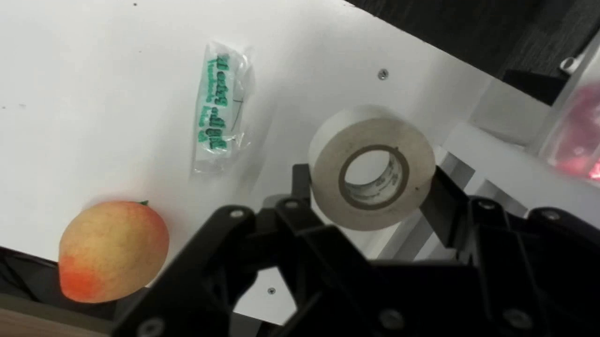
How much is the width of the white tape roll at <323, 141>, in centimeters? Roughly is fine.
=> 6 centimeters
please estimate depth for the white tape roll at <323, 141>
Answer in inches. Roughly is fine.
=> I'd say 6 inches.
